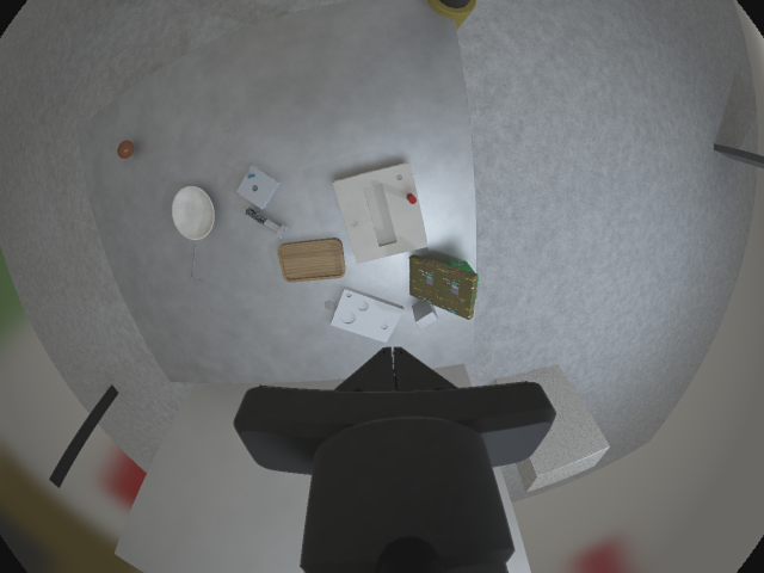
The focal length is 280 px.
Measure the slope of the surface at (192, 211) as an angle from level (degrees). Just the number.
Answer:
0
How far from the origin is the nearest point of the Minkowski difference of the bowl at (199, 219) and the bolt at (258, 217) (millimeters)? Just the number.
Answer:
66
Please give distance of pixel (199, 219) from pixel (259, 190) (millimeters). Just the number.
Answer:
161
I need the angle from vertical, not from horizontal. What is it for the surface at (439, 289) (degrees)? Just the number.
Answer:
42
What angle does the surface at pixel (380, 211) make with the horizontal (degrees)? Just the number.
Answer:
0
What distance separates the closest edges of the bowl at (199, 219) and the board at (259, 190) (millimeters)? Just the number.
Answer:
59
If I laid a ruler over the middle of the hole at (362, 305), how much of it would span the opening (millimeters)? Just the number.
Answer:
25
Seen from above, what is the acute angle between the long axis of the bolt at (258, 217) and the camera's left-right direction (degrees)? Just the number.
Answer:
36
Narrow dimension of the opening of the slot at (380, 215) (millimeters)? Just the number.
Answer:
33
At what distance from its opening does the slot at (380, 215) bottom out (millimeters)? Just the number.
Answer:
11
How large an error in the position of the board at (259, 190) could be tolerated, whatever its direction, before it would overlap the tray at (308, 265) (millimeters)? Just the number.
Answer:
80
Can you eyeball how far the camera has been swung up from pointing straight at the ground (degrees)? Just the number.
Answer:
27
